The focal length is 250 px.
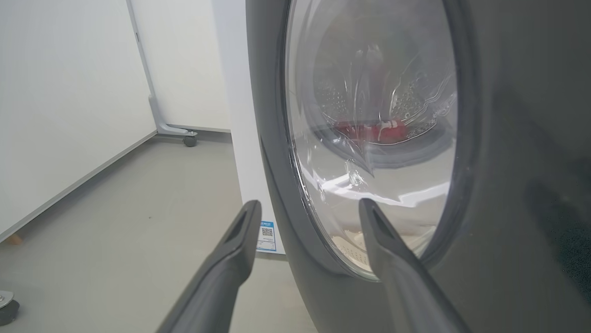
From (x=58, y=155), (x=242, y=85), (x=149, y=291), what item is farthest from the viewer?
(x=58, y=155)

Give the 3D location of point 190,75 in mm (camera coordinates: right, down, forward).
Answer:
(-444, -381, 1085)

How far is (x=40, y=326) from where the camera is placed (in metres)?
0.48

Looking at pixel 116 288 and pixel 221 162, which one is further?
pixel 221 162

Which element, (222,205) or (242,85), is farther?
(222,205)

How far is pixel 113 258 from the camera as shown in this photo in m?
0.63

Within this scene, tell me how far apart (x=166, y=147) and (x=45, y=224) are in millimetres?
552

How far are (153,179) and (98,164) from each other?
0.19 metres

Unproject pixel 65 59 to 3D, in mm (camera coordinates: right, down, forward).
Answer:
(-708, -330, 778)

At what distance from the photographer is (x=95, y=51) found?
88.0cm

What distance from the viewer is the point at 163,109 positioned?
1190 millimetres

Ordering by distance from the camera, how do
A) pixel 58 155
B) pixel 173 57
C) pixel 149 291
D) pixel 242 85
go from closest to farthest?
pixel 242 85
pixel 149 291
pixel 58 155
pixel 173 57

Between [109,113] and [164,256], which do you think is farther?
[109,113]

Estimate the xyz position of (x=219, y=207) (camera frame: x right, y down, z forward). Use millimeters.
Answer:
(-247, 138, 811)

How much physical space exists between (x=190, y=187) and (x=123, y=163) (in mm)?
390

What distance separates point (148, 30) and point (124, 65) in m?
0.17

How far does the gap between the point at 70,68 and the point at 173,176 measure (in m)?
0.46

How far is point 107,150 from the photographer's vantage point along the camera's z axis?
0.95 meters

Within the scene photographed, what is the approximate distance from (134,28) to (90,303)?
101.6cm

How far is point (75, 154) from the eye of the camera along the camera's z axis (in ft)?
2.70

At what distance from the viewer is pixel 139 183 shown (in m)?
0.93

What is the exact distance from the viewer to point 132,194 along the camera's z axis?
877 millimetres

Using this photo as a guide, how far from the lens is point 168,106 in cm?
117.9
